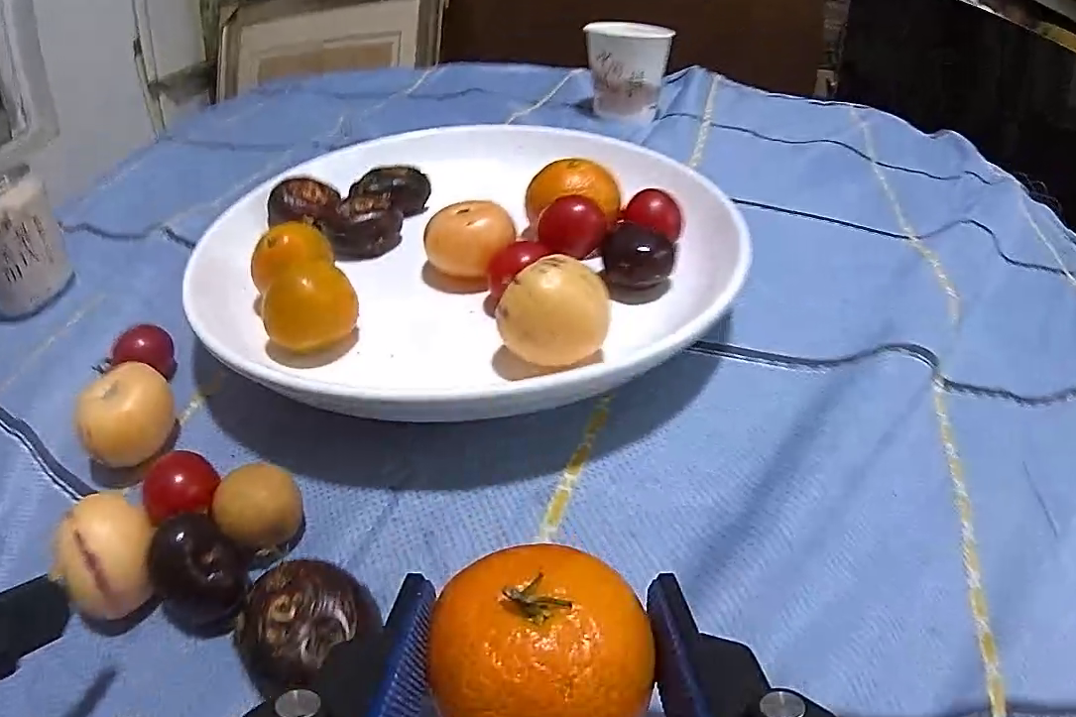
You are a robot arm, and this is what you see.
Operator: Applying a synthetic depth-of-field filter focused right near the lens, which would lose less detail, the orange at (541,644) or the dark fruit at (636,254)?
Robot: The orange.
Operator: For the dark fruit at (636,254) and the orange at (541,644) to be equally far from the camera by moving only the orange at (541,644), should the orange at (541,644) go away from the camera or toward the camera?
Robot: Away from the camera.
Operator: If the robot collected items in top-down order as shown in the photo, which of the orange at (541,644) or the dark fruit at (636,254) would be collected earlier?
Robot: The dark fruit.
